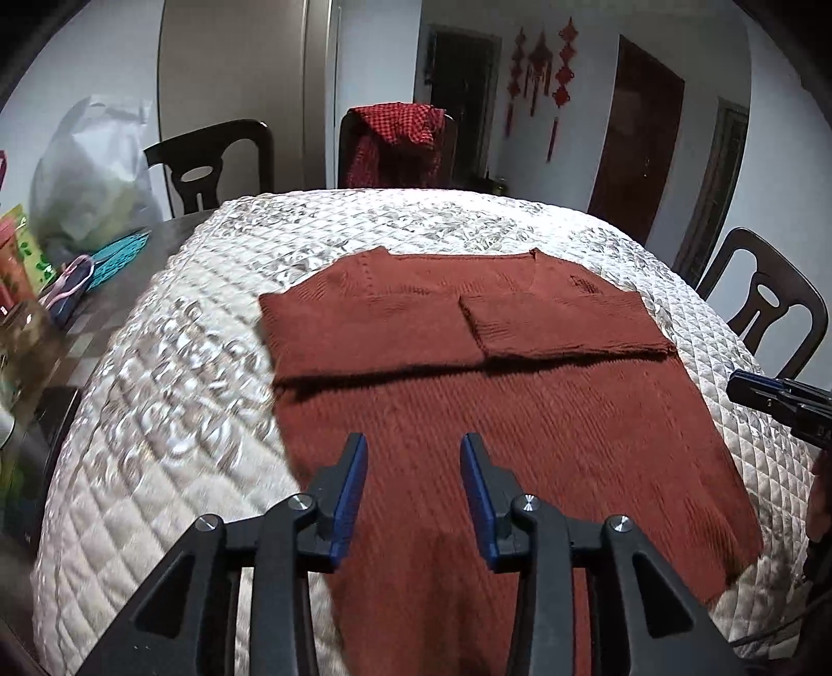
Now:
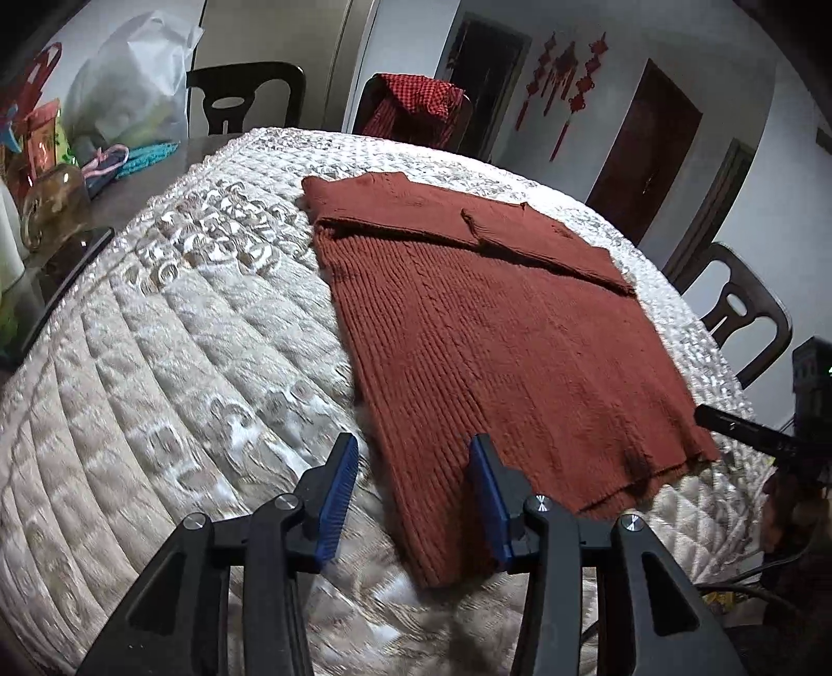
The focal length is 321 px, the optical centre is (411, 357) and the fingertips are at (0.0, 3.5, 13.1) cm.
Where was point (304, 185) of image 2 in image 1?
[261, 306]
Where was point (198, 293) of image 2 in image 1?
[164, 501]
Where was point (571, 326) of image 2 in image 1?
[605, 459]
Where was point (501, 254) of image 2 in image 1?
[513, 366]
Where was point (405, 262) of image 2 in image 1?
[388, 428]
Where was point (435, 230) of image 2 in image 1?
[425, 356]
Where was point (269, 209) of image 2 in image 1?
[227, 348]
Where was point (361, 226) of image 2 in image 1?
[326, 379]
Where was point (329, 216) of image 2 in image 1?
[286, 372]
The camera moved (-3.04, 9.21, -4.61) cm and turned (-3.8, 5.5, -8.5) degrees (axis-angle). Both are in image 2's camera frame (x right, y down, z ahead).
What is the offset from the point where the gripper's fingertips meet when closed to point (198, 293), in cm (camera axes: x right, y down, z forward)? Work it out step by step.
Match in image 1: (164, 501)
Lens distortion: too large to triangulate
Estimated depth ≈ 16.5 cm
Right of the camera ≈ -13.3 cm
Down from the camera ≈ -4.0 cm
Offset = (right, down, depth) - fingertips = (-13.3, -4.0, 16.5) - (0.0, 3.5, 13.1) = (-13.3, -7.5, 3.4) cm
Between the fingers? no
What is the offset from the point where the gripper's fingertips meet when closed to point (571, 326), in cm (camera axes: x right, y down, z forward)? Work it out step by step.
Match in image 1: (605, 459)
Lens distortion: too large to triangulate
Estimated depth ≈ 22.5 cm
Right of the camera ≈ 12.3 cm
Down from the camera ≈ -2.4 cm
Offset = (right, down, depth) - fingertips = (12.3, -2.4, 22.5) - (0.0, 3.5, 13.1) = (12.3, -5.9, 9.4) cm
Between the fingers? no
